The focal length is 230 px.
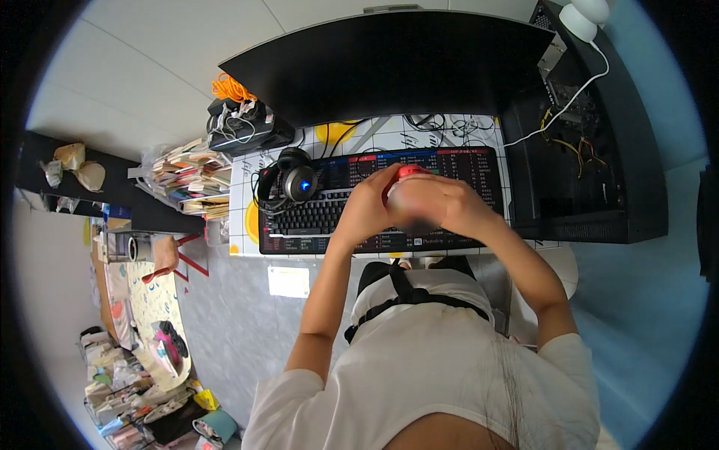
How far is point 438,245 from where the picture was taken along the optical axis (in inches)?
23.93

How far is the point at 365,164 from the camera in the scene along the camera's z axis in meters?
0.651

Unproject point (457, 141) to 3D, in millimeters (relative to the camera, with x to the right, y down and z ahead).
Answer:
(256, -237, 600)

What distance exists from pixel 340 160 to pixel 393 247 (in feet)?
0.969

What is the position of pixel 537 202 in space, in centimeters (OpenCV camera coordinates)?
(39.5, -5.1, 43.5)

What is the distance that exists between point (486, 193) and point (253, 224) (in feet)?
2.436

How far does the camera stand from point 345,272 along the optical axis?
0.350m

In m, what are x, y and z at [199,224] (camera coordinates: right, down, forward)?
(-1.507, 0.005, 1.658)

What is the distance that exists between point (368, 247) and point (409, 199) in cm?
35.1

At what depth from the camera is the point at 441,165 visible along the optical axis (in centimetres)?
60.6

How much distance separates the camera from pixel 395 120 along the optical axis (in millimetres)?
646

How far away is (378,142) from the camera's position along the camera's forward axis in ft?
2.135

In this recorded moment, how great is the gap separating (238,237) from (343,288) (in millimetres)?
590

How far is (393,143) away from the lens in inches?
25.22

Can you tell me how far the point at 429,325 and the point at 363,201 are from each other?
0.193m

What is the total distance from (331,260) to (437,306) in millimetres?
185

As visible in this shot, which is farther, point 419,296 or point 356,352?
point 419,296

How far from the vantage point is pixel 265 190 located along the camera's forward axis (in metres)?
0.672

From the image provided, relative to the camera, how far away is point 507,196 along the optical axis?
1.824 feet
